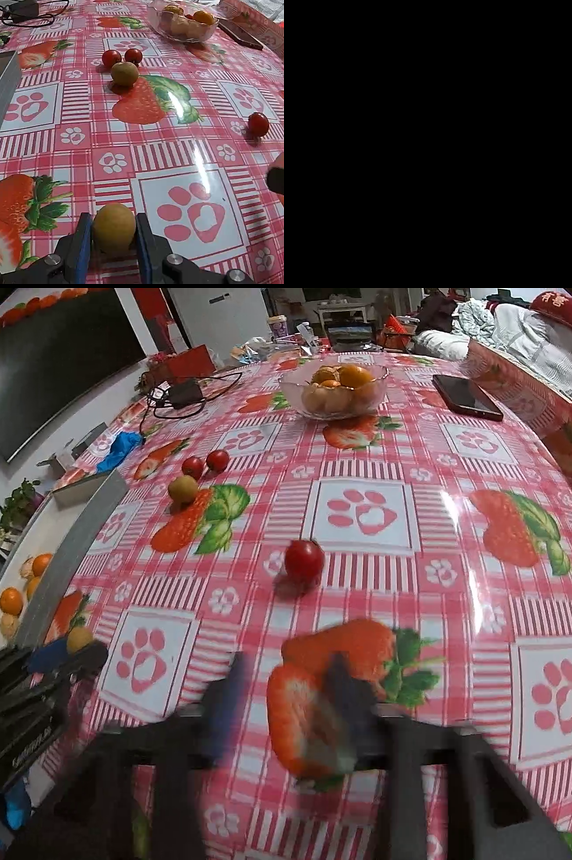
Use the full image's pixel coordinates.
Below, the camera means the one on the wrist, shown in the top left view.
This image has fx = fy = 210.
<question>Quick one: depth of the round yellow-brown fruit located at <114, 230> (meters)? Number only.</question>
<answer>0.102</answer>
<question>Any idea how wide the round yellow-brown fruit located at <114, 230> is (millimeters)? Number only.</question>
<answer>23</answer>
